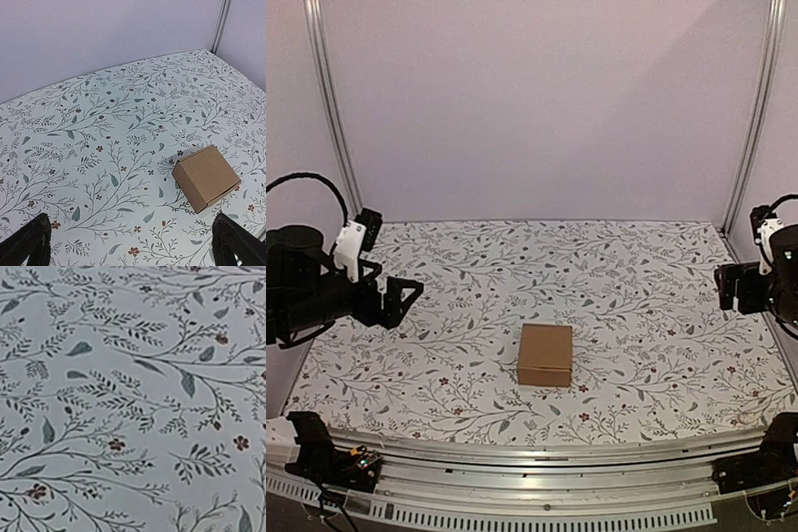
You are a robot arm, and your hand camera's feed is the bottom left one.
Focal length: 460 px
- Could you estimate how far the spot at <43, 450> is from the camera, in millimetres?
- ~439 mm
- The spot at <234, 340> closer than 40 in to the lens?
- yes
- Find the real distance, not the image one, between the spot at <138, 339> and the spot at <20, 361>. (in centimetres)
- ~14.0 cm
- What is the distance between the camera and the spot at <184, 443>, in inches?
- ~18.1 in
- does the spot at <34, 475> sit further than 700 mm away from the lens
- no
